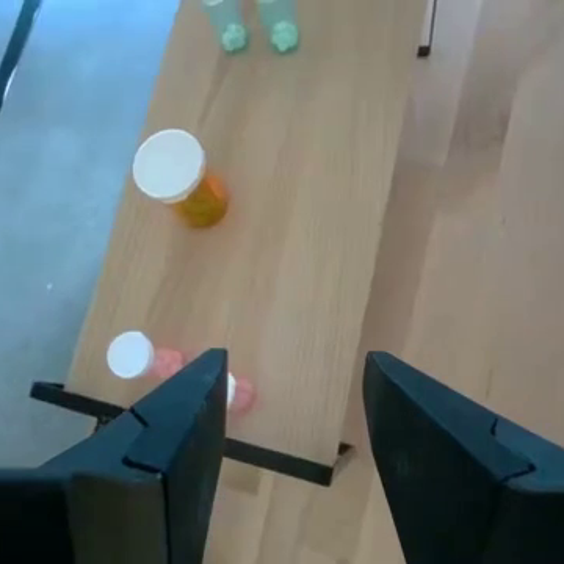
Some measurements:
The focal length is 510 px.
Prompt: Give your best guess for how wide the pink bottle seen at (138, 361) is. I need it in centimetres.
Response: About 2.3 centimetres

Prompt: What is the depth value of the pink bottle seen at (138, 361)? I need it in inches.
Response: About 11.2 inches

